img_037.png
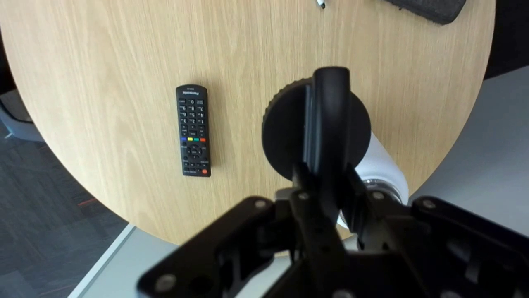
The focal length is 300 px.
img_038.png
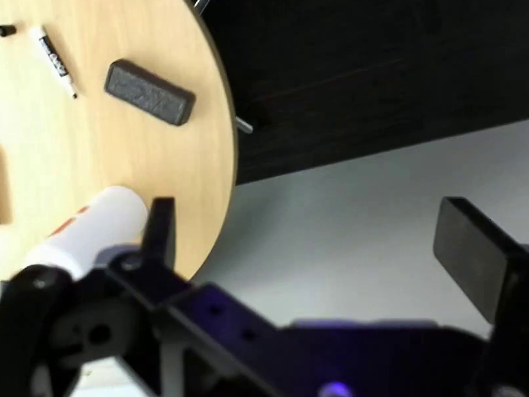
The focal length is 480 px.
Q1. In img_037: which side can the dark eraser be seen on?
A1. right

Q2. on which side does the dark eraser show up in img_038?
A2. left

